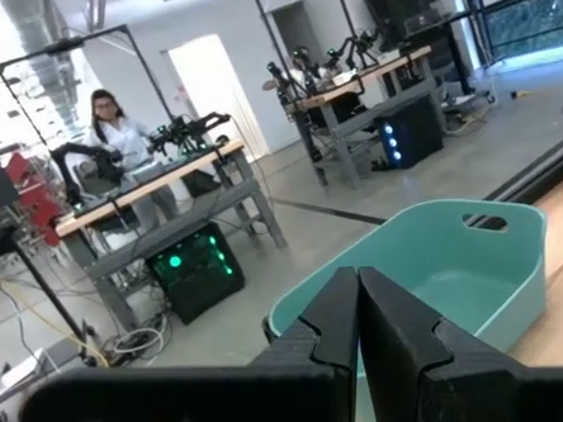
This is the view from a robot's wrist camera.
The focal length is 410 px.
1. How far from the camera would you say the spot at (394, 138) is? (Unit: centimetres)
about 322 cm
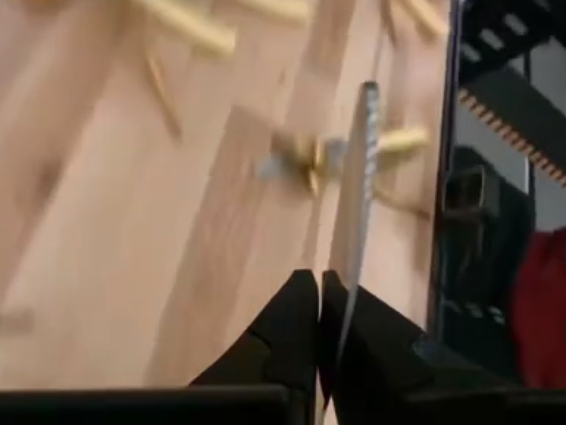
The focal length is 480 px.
2. How far from the camera would you say the spot at (474, 65) is? (Unit: centimetres)
about 80 cm
